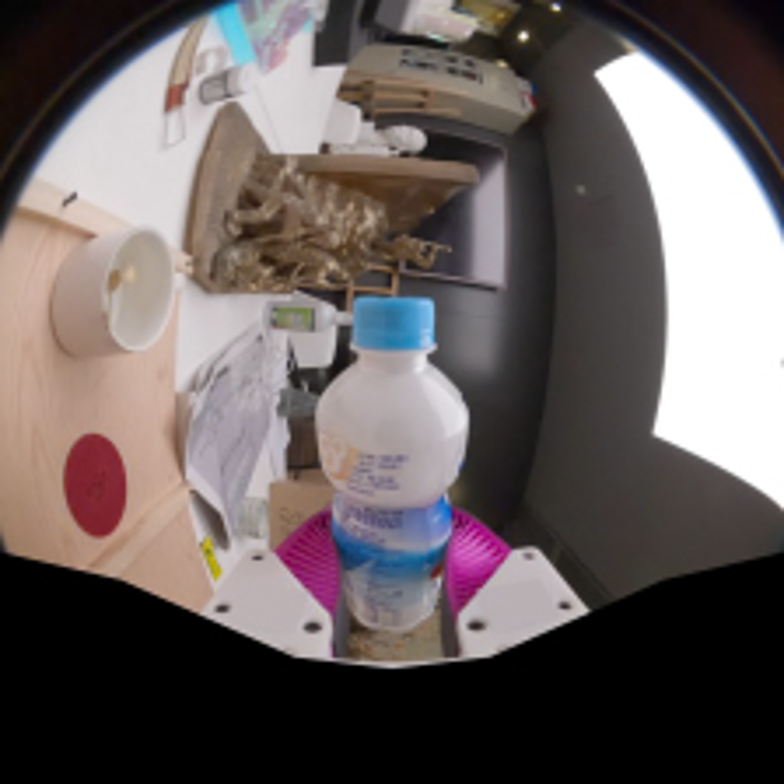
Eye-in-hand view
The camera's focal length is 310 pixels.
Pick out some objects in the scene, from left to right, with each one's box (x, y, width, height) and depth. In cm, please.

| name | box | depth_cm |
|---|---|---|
| bronze sculpture | [210, 154, 238, 140] | 34.5 |
| cardboard box | [270, 469, 66, 81] | 74.4 |

